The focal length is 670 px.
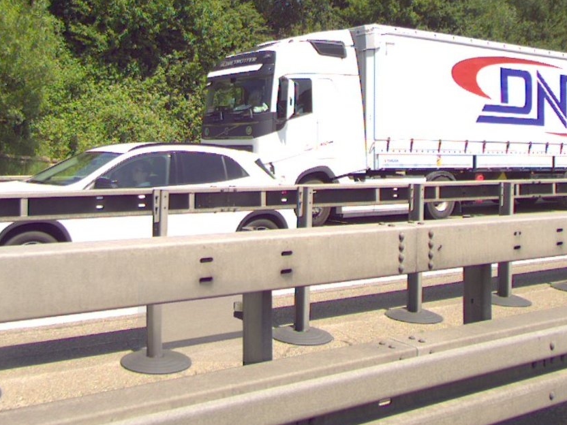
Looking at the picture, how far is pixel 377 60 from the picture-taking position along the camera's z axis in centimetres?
1472

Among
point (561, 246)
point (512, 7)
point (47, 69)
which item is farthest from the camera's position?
point (512, 7)

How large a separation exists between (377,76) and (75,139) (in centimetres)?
1452

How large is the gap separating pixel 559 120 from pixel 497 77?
293 cm

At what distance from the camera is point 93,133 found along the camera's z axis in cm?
2516

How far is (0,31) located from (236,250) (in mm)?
20337

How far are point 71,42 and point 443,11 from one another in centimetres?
1892

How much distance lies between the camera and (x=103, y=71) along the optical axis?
27.8 m

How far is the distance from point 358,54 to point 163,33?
17.5 metres

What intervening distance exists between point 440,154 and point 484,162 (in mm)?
1731

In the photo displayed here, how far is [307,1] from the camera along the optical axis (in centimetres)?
3856

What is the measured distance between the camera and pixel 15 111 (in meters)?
20.6

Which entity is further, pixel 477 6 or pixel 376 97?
pixel 477 6

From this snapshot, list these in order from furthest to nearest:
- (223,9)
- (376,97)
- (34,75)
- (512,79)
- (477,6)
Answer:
(477,6) → (223,9) → (34,75) → (512,79) → (376,97)

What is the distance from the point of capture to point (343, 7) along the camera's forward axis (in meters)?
39.1

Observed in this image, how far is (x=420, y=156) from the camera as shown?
15928 mm

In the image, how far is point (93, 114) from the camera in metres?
26.6

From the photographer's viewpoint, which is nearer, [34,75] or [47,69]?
[47,69]

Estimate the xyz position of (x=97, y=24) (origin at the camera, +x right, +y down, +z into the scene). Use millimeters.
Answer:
(-8363, -8130, 28770)

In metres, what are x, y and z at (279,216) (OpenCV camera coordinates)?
(-0.08, 0.05, 7.91)

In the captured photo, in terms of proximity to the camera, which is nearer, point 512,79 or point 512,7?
point 512,79

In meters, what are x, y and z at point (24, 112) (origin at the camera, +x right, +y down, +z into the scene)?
(-9.60, -3.51, 23.63)

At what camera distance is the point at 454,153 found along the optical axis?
16.5 meters
